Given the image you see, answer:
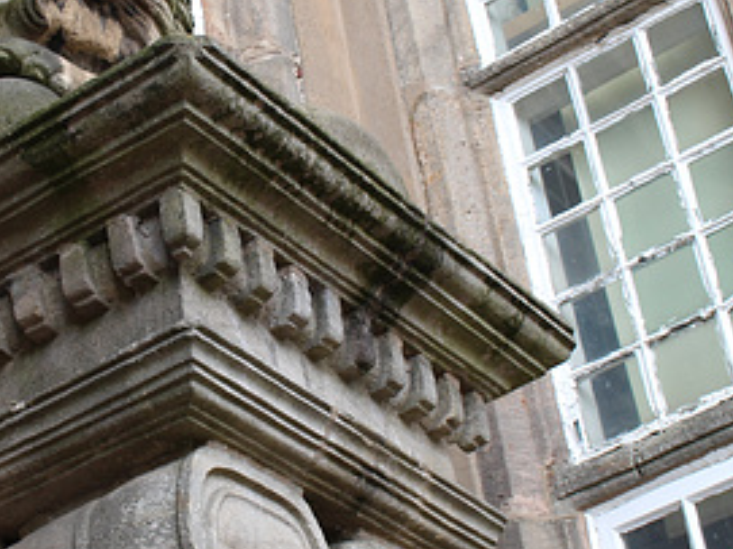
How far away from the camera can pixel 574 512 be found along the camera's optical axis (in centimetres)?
486

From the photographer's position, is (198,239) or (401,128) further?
(401,128)

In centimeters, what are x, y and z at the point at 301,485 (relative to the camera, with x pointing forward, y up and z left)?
(355, -42, 13)

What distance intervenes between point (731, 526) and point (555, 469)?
0.52 m

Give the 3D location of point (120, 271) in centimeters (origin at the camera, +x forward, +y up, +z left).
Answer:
(332, 1, 46)

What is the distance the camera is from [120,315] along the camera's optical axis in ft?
11.0

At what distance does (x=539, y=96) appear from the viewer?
18.6 feet

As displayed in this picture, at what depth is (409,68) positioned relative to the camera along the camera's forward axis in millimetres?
5802

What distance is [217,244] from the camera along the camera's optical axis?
3353 mm

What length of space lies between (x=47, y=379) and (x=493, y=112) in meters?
2.59

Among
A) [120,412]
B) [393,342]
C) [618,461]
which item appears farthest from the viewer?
[618,461]

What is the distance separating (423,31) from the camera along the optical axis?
589 cm

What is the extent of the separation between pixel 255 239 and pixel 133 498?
58 cm

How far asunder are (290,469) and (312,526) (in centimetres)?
12

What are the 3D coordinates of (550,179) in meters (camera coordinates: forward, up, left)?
(5.51, 0.29, -0.55)

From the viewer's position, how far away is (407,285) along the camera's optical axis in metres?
3.82

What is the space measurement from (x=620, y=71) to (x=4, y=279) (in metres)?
2.61

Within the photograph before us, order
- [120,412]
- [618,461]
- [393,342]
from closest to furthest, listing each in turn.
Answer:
[120,412] < [393,342] < [618,461]

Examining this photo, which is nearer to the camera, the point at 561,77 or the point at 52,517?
the point at 52,517

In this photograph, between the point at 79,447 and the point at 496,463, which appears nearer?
the point at 79,447

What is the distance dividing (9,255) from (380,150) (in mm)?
989

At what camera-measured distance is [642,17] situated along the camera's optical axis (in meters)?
5.53

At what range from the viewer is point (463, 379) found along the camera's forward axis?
4087mm
